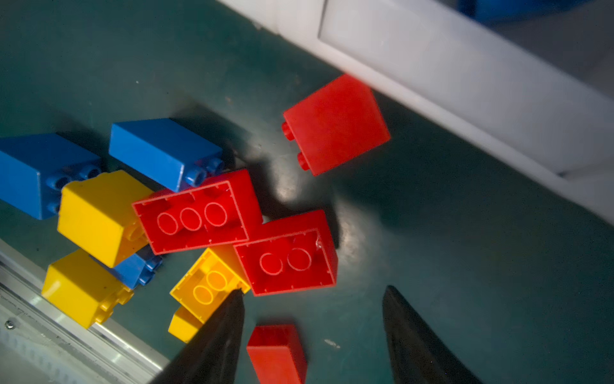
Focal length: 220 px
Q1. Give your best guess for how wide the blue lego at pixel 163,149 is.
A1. roughly 3.3 centimetres

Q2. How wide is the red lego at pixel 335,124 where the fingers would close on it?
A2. roughly 3.8 centimetres

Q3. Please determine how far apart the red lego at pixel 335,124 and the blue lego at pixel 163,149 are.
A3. roughly 8.1 centimetres

